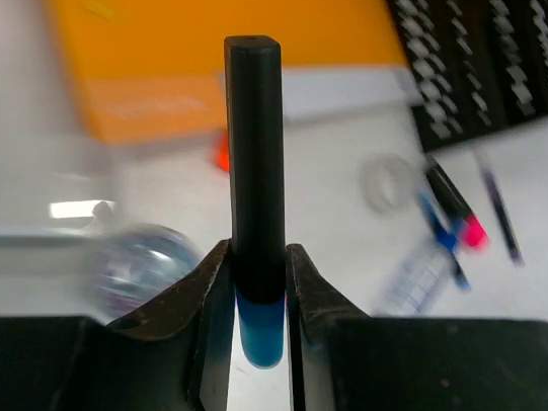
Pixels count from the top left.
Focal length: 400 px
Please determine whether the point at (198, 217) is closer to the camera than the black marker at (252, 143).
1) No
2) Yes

1) No

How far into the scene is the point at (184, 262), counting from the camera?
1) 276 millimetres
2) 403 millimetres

1) 276 millimetres

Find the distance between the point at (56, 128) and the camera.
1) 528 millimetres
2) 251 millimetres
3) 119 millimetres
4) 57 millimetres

2) 251 millimetres

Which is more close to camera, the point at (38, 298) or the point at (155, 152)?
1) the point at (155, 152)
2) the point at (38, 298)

2) the point at (38, 298)

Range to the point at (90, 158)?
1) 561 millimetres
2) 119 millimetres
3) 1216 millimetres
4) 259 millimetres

4) 259 millimetres

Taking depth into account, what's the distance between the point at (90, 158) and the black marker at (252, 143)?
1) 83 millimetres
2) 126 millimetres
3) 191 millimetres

3) 191 millimetres

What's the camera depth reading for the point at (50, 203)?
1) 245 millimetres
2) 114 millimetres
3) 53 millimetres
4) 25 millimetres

1) 245 millimetres

